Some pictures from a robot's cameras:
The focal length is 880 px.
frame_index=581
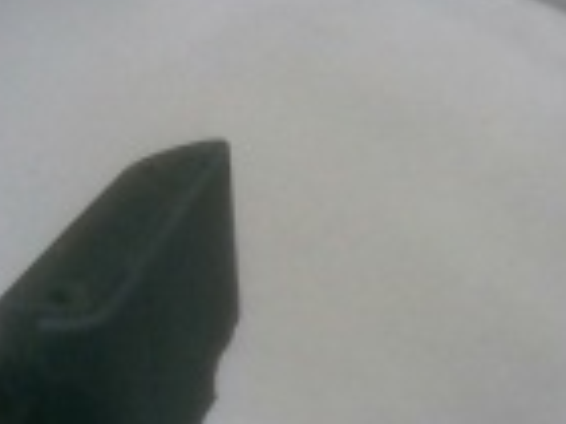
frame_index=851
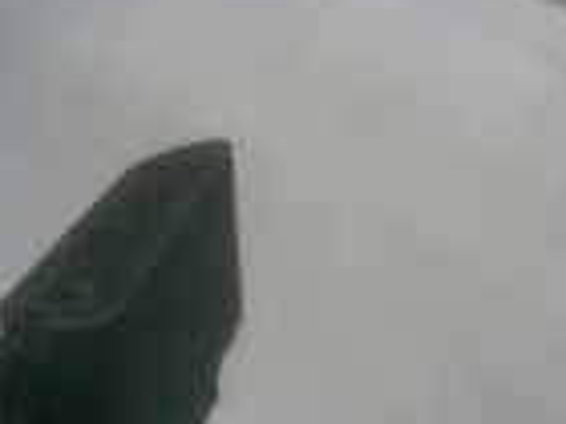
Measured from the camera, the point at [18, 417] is three inches away.
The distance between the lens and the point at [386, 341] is eight inches.
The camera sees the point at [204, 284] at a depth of four inches.
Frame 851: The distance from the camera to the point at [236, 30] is twelve inches.
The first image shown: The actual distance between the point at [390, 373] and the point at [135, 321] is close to six inches.
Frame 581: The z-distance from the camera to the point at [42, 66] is twelve inches.
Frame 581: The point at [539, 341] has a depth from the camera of eight inches.
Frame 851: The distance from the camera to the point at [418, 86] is ten inches.
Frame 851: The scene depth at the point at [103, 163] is eleven inches.
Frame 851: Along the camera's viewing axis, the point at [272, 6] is twelve inches out.
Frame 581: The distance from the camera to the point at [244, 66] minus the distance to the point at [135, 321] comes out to nine inches.
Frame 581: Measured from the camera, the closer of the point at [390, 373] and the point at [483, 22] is the point at [390, 373].
